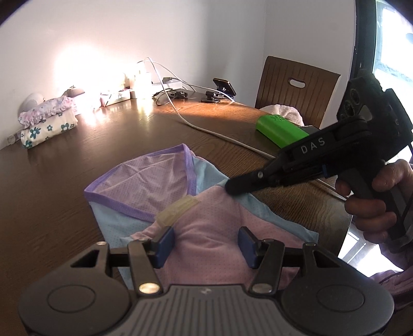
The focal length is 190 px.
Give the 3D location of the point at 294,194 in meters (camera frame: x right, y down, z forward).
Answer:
(0.114, 0.011, 0.232)

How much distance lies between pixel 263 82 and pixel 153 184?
88.3cm

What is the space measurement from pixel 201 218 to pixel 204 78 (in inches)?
35.50

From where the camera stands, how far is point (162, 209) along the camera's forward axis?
7.95 inches

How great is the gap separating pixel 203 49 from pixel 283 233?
93.1 centimetres

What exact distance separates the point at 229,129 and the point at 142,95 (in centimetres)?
39.9

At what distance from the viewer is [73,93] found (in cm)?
46.5

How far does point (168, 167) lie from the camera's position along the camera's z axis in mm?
261

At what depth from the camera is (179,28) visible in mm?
618

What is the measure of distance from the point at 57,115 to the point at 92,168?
26.0 centimetres

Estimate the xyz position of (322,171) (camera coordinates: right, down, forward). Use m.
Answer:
(0.099, -0.013, 0.142)

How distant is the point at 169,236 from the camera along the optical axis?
0.124m

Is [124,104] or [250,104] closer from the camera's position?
[124,104]

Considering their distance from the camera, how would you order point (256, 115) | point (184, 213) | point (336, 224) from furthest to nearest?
1. point (256, 115)
2. point (336, 224)
3. point (184, 213)

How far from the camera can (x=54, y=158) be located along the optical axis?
287 millimetres

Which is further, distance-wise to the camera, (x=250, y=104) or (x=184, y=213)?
(x=250, y=104)

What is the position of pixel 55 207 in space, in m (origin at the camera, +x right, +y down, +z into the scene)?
(-0.199, 0.029, 0.191)

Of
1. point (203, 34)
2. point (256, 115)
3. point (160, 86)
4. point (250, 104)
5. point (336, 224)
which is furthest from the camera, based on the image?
point (250, 104)

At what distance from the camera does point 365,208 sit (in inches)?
4.95

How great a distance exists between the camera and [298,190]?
0.240 metres

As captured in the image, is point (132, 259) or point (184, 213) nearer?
point (132, 259)

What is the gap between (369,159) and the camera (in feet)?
0.373

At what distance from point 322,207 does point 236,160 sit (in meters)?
0.144
